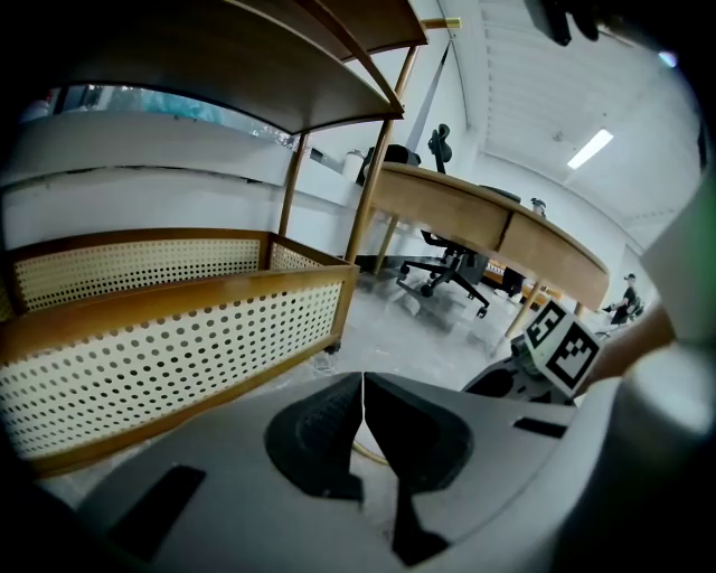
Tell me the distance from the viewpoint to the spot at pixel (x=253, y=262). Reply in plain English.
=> The spot at pixel (x=253, y=262) sits about 40.3 centimetres away.
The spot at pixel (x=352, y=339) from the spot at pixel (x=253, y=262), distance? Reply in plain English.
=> Close to 33.1 centimetres.
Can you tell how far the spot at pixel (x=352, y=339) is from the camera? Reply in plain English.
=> Maybe 40.9 centimetres.
